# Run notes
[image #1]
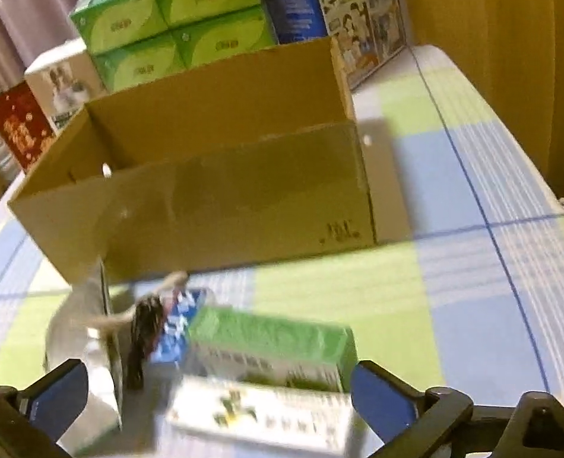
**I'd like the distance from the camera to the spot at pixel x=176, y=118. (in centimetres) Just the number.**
54.6

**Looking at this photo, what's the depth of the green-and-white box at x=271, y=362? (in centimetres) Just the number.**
28.1

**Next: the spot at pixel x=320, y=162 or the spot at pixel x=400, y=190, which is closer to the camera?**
spot at pixel x=320, y=162

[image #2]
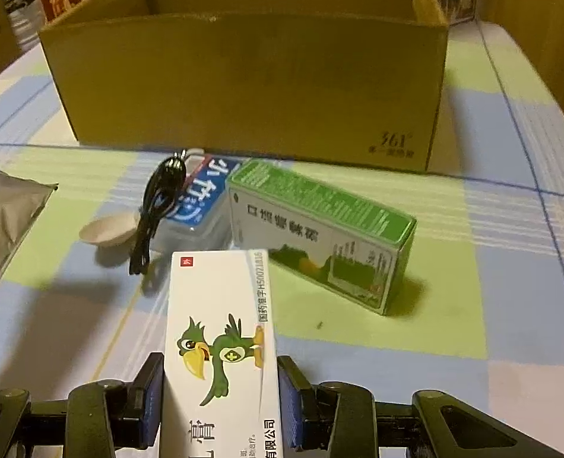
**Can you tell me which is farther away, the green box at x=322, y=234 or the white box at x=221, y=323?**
green box

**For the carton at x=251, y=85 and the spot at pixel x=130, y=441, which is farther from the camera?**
carton at x=251, y=85

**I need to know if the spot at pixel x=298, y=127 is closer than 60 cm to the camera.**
Yes

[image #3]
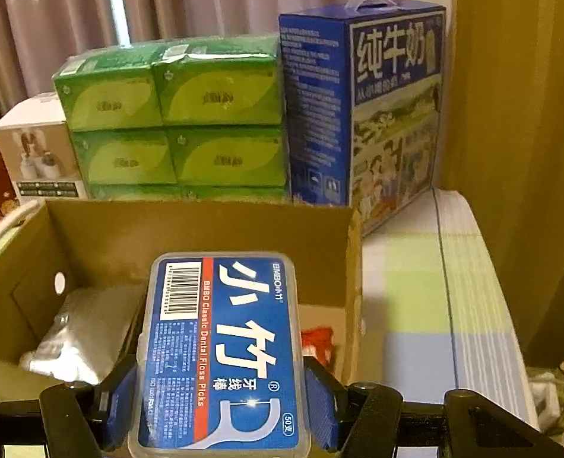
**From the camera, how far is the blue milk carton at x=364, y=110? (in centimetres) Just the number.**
46.0

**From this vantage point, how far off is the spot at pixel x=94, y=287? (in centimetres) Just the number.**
46.3

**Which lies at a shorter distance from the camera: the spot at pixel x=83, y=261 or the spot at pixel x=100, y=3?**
spot at pixel x=83, y=261

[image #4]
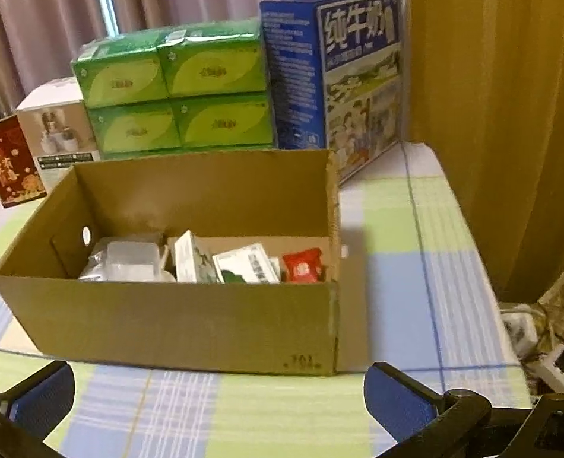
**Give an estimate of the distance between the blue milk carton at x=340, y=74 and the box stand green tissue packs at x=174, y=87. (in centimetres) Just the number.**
22.1

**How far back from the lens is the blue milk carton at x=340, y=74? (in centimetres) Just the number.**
56.5

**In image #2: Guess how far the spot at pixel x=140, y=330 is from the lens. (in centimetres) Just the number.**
25.7

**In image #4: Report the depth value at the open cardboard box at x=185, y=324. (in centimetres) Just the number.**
37.8

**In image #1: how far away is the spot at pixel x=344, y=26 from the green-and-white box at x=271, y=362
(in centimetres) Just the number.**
48.7

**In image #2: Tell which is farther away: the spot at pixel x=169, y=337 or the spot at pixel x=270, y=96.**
spot at pixel x=270, y=96

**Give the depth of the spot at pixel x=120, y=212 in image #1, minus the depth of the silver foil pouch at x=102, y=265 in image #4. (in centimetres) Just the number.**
-9.4

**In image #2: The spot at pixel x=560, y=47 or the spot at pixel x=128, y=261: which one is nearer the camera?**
spot at pixel x=128, y=261

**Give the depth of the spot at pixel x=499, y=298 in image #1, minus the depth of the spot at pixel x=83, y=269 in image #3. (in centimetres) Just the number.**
-16.7

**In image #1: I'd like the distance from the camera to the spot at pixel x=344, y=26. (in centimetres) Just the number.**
58.0

